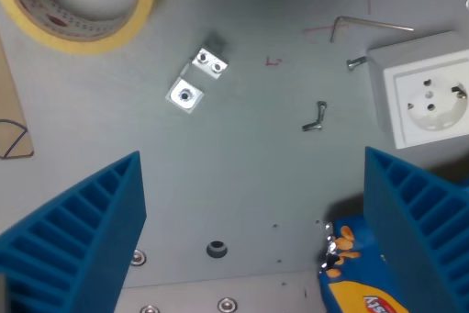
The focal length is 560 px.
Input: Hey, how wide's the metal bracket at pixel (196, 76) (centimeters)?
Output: 2.2 centimeters.
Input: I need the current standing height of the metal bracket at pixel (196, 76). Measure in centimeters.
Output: 3.1 centimeters.
